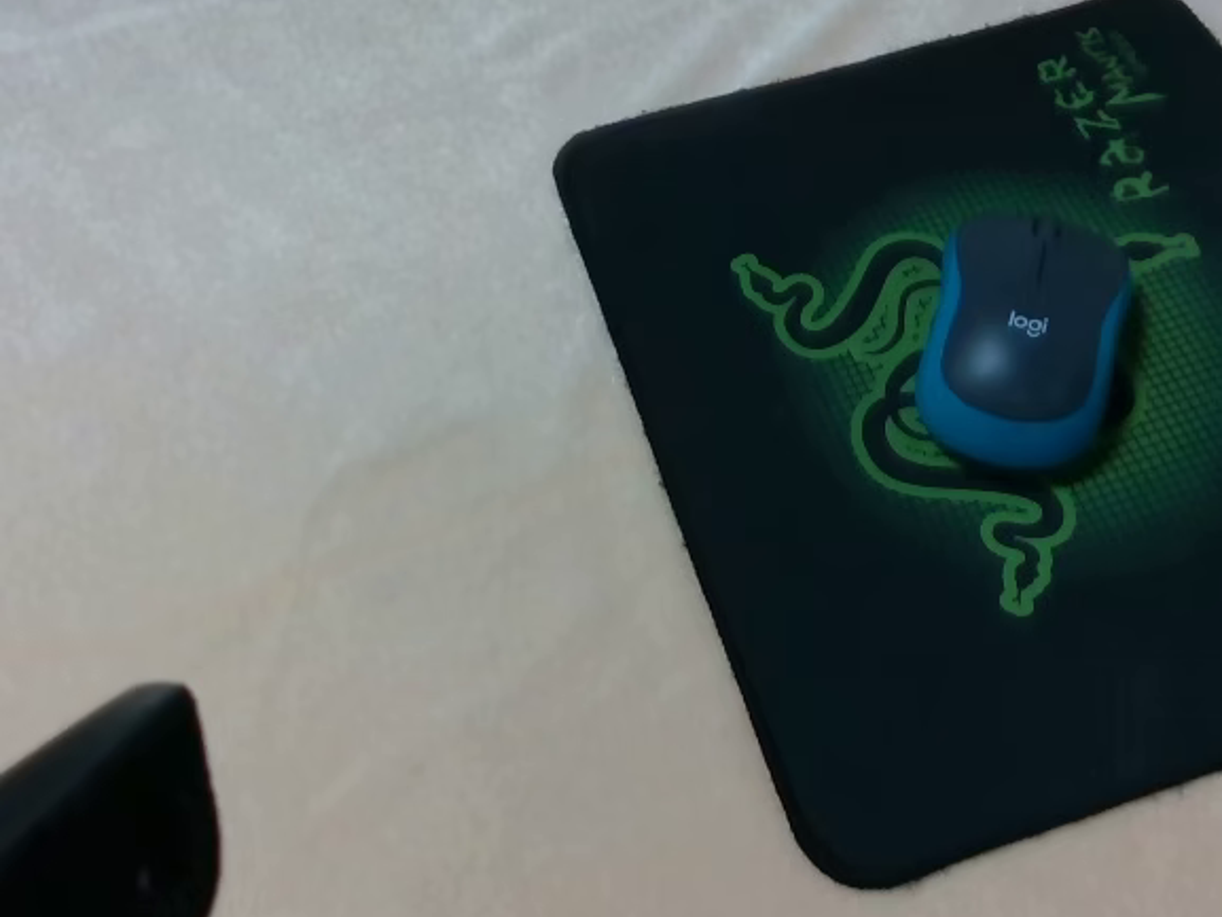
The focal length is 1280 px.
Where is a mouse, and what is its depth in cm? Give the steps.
Pixel: (1023, 339)
Edges: (932, 323), (1115, 363)
Span in pixels = √((1115 - 932)² + (363 - 323)²) = 187 px
Physical span ≈ 5.3 cm
Distance from the camera = focal length · physical span / span in pixels = 1280 · 5.3 / 187 = 36.3 cm
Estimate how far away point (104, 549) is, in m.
0.384
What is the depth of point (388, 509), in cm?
38.9
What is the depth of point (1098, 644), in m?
0.359
